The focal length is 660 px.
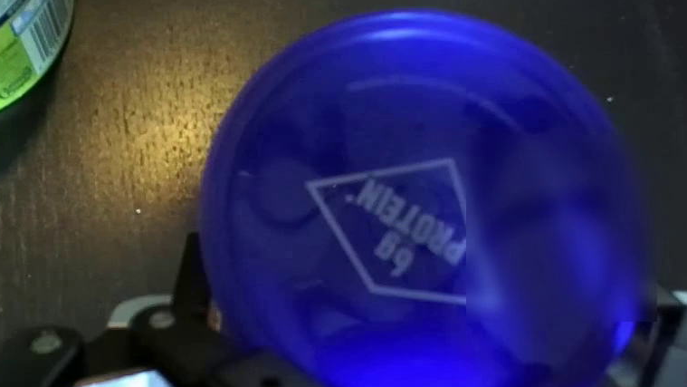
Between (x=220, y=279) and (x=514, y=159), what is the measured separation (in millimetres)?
69

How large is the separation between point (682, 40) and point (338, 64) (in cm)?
15.7

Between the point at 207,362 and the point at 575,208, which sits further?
the point at 575,208

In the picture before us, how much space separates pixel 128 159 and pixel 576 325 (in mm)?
124

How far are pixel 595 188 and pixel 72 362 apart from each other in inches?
4.33

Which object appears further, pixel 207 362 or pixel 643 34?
pixel 643 34

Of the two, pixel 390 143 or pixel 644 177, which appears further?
pixel 644 177

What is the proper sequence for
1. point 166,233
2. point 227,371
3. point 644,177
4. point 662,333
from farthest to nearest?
point 644,177, point 166,233, point 662,333, point 227,371

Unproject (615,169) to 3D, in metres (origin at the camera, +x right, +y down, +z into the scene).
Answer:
(0.057, -0.005, 0.148)

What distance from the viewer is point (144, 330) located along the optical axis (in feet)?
0.366

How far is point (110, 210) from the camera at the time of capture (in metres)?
0.183

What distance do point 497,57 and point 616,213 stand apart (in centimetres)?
4.1

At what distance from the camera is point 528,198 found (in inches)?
5.86

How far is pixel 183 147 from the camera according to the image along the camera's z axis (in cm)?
19.3

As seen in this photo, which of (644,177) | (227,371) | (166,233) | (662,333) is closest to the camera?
(227,371)

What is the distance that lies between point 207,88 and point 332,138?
0.224 ft

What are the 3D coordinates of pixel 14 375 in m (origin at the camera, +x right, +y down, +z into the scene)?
(-0.050, 0.028, 0.097)

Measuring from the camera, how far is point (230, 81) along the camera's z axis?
0.202m

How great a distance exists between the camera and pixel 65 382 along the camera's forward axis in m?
0.102

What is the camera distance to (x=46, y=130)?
0.184 m

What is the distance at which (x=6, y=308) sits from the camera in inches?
6.66

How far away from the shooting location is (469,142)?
0.150m

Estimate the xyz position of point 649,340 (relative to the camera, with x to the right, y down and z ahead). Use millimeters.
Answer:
(58, 28, 136)
